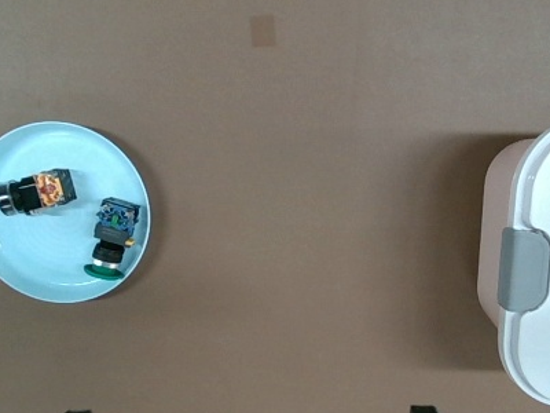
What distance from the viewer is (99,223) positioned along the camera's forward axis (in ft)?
1.722

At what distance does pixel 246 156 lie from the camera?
548mm

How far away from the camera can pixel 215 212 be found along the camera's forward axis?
55.7cm

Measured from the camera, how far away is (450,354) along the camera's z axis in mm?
575

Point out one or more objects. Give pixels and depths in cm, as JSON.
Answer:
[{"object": "small blue-and-black component", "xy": [116, 234], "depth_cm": 52.7}, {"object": "light blue plate", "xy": [22, 259], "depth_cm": 56.5}, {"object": "orange switch", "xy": [37, 190], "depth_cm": 52.1}]

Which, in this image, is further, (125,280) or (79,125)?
(125,280)

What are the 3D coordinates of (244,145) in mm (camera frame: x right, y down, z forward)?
(-31, -62, 546)

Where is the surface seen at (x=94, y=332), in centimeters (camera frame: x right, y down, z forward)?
(-19.6, 13.7, 57.8)

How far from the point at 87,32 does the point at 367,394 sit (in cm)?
48.0

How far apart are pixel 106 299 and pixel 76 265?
0.159ft

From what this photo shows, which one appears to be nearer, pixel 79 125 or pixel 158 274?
pixel 79 125

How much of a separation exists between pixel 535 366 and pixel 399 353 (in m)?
0.177

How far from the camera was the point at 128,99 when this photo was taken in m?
0.542

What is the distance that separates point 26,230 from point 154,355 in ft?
0.620

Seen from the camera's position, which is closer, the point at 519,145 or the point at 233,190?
the point at 519,145

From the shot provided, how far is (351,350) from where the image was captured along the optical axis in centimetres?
57.6

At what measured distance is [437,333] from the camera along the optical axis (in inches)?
22.51

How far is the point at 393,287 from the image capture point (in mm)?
565
